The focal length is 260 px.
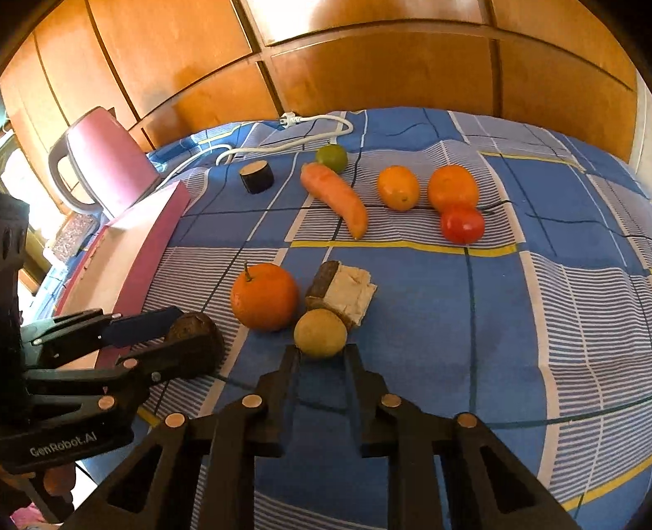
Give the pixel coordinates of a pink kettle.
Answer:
[107, 161]

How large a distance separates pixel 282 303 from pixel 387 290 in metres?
0.060

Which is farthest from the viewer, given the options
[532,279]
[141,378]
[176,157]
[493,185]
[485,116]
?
[176,157]

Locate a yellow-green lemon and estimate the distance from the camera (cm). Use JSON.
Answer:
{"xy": [321, 333], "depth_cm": 10.8}

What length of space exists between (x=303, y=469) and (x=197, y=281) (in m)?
0.160

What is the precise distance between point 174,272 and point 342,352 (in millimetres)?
176

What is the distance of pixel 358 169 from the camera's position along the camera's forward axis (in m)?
0.240

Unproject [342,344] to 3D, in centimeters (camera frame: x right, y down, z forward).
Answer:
(0.8, 3.6, 11.1)

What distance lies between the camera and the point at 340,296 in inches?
4.60

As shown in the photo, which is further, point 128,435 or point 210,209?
point 210,209

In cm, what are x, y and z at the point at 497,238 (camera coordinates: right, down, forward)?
(11.6, -2.0, 14.5)

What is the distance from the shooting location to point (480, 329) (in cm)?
11.0

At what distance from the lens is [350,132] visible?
0.308 meters

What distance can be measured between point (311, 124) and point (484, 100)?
29.4 cm

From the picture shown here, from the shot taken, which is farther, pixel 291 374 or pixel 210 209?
pixel 210 209

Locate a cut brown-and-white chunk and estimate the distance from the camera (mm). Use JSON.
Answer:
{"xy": [343, 291], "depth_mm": 118}

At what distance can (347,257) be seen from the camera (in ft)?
0.552

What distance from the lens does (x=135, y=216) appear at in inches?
12.05

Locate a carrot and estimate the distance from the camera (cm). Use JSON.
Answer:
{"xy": [334, 198], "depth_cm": 19.3}

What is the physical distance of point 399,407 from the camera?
7.1 cm

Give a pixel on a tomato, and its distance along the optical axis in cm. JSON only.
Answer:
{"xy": [463, 225], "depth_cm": 14.3}

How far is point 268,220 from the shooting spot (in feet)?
0.724
